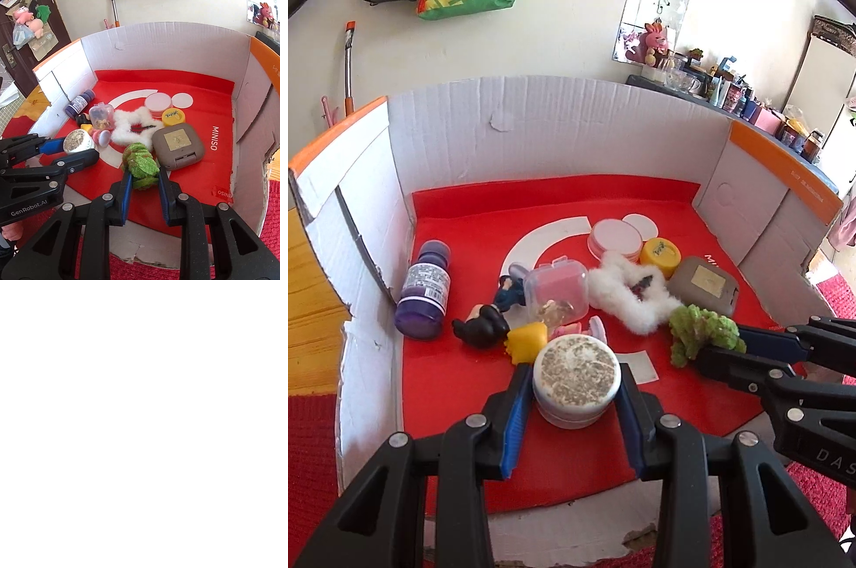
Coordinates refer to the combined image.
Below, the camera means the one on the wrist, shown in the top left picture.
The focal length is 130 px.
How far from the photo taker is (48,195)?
0.072 meters

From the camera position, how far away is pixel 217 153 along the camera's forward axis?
12.8 cm

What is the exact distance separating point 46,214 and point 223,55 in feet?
1.046

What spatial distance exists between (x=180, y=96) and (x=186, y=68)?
4.4 cm

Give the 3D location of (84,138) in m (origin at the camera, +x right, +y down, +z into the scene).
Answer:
(-0.061, -0.001, 0.137)

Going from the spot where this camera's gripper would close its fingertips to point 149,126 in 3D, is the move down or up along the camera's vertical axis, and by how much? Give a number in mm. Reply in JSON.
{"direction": "up", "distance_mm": 51}

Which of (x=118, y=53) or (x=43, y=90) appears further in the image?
(x=118, y=53)

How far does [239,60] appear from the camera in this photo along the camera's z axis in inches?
4.48

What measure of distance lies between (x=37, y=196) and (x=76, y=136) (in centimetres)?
8.7

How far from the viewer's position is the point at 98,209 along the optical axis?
2.51 inches

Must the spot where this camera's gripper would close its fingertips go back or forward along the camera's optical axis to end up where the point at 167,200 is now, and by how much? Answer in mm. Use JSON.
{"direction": "back", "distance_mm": 56}

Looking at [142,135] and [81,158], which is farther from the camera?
[142,135]

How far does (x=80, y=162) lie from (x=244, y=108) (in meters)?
0.196

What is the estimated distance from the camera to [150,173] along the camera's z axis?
0.108m

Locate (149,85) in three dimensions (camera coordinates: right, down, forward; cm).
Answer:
(1.5, -9.2, 21.1)

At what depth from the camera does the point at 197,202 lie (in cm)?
6.7

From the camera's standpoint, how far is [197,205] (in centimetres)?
6.4

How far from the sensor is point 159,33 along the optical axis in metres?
0.138

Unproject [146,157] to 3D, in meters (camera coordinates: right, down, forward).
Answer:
(0.005, 0.015, 0.115)

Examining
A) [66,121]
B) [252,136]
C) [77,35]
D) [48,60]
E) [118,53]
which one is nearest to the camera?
[252,136]

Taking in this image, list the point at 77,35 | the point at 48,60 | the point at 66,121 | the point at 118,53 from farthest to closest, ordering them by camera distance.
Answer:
the point at 77,35 → the point at 66,121 → the point at 118,53 → the point at 48,60

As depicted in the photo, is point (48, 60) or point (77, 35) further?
point (77, 35)

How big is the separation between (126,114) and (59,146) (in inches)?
3.73

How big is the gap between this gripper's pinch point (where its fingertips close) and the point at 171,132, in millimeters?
51

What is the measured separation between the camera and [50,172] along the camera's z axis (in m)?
0.089

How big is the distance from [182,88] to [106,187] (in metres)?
0.177

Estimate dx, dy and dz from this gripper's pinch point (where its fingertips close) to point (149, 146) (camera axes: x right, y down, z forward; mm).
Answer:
(5, -28, 10)
